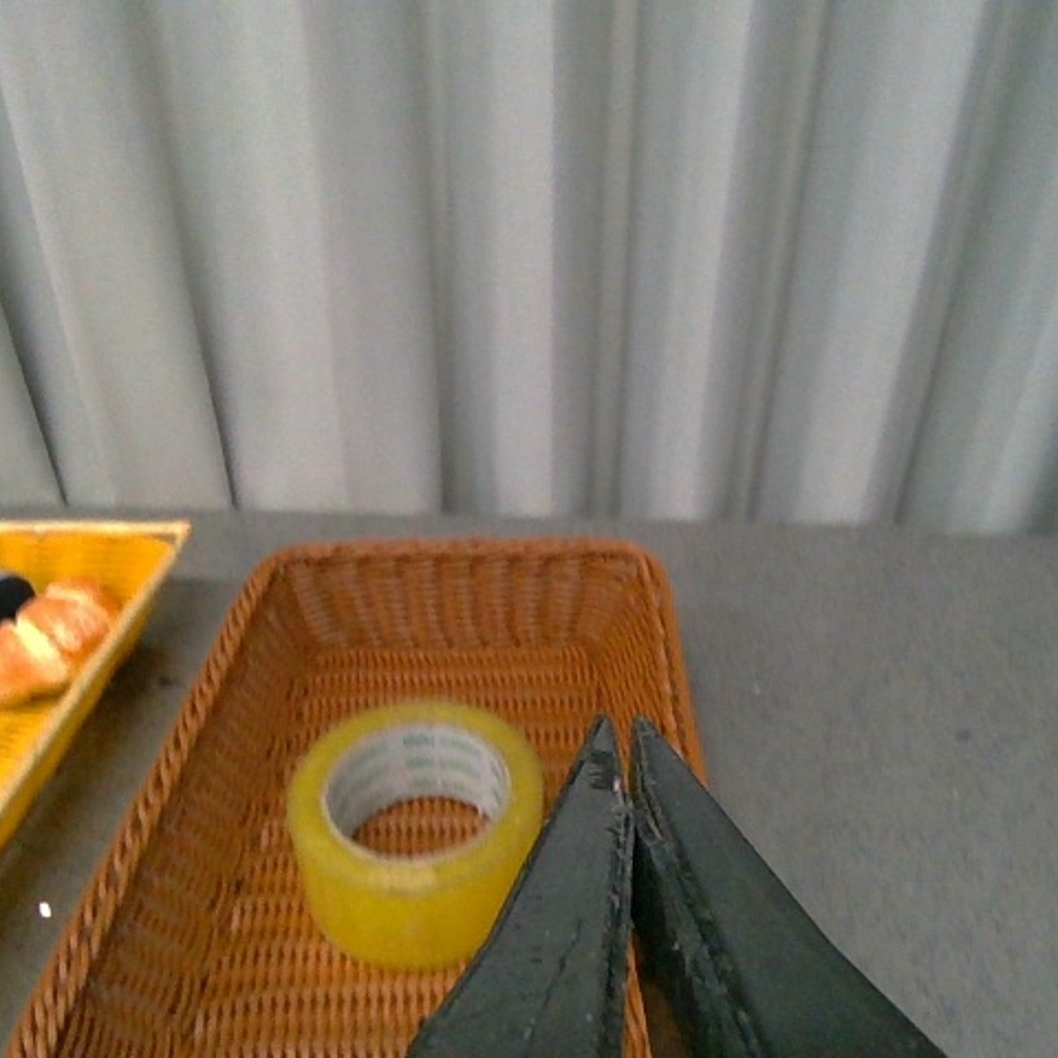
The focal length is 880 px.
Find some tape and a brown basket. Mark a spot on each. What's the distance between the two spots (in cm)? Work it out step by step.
Tape: pixel (408, 913), depth ≈ 34.0 cm
Brown basket: pixel (195, 953), depth ≈ 36.2 cm
Gap across the image ≈ 9.6 cm
Depth gap = 36.2 - 34.0 = 2.2 cm
Distance = √(gap across the image² + depth gap²) = √(9.6² + 2.2²) = 9.8 cm
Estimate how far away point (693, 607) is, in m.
0.609
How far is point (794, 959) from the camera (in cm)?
6.4
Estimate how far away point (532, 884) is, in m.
0.071
